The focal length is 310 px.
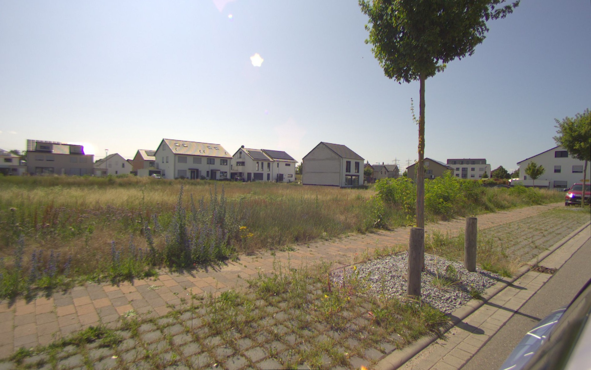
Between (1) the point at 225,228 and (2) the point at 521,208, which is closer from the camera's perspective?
(1) the point at 225,228

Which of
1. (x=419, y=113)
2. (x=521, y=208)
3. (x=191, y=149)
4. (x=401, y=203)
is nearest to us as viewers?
(x=419, y=113)

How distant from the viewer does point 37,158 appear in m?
77.4

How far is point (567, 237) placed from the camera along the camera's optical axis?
8396mm

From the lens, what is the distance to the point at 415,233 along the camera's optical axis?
26.9 ft

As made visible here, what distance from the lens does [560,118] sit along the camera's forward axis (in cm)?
1881

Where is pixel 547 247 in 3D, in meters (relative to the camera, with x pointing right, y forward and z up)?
(5.87, 7.01, -1.45)

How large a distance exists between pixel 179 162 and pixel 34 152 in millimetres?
41684

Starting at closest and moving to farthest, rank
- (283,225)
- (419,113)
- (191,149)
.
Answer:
1. (419,113)
2. (283,225)
3. (191,149)

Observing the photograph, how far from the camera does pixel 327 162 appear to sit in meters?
67.2

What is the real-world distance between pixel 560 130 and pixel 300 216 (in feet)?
66.2

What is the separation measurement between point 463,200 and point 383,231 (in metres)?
8.93

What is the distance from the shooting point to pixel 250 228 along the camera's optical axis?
21.9 feet

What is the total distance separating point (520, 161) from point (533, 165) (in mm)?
13992

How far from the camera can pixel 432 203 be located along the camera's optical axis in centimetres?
1145

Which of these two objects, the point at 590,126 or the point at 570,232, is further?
the point at 590,126

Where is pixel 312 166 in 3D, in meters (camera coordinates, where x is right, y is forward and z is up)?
(4.85, 70.78, 3.25)

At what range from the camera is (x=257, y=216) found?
22.7 feet

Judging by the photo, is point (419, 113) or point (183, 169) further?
point (183, 169)

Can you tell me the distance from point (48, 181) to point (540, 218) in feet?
172

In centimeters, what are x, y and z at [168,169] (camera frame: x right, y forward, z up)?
(-2746, 6805, 267)

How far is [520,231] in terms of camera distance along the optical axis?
9.14 metres

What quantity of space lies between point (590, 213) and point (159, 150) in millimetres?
74472
